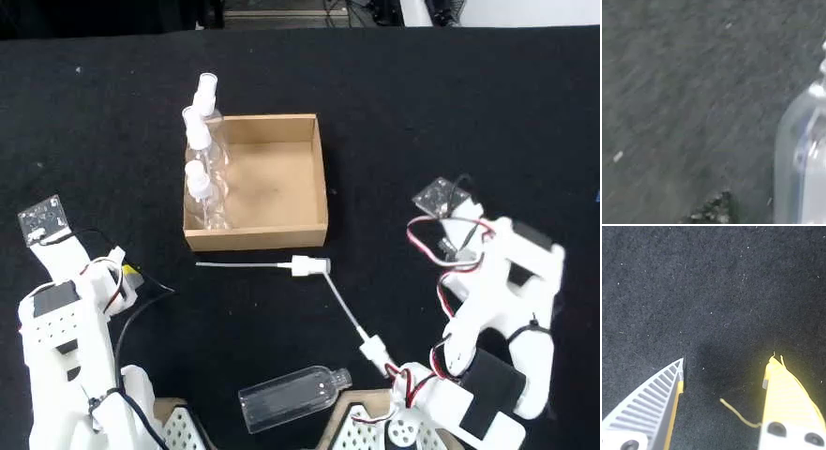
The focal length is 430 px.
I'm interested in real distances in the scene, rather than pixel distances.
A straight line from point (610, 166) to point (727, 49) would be 0.053 metres long.
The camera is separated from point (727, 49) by 0.127 metres.
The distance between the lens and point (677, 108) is 0.133 metres.
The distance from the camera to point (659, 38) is 0.127 metres.
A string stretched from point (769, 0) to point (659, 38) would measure 0.033 metres.
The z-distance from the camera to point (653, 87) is 0.132 metres.
